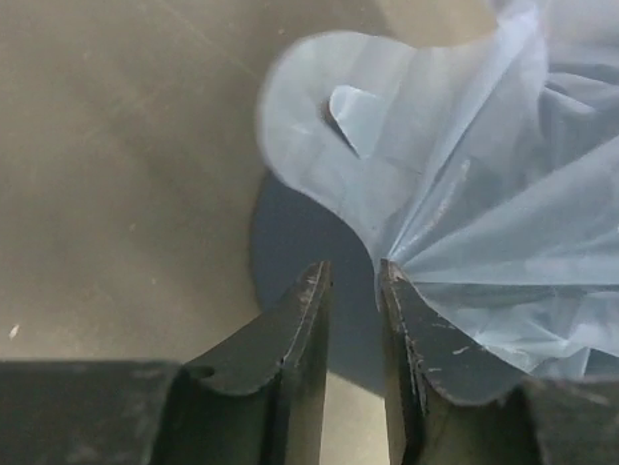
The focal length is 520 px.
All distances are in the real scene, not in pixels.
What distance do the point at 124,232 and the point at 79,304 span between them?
3.7 cm

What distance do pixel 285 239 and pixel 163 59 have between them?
0.11m

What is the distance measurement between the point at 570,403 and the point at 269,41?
0.29 metres

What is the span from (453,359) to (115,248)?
0.20 metres

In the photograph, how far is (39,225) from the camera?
22.9 cm

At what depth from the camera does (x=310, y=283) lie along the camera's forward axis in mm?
127

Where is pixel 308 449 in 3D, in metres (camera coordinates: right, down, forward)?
(0.000, 0.045, 0.109)

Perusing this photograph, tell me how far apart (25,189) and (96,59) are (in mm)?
66

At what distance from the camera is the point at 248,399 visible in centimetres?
5.4

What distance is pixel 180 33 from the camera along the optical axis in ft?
0.86

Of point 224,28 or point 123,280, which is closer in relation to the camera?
point 123,280

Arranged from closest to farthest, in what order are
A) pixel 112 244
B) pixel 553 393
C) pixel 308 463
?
pixel 553 393 → pixel 308 463 → pixel 112 244

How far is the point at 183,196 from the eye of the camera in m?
0.27

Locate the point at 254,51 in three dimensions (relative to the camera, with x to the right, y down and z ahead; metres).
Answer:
(-0.030, -0.100, 0.287)

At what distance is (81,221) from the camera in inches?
9.39

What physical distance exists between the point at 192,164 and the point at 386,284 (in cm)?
16.6

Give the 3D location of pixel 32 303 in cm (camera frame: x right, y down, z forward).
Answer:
(-11.6, 2.9, 22.9)

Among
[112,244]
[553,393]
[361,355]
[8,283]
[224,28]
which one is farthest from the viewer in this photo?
[361,355]

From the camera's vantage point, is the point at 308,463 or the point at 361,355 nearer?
the point at 308,463

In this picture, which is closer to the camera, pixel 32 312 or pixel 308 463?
pixel 308 463

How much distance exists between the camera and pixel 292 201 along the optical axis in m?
0.30

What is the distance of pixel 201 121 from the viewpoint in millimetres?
270

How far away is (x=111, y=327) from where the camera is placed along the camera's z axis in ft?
0.81
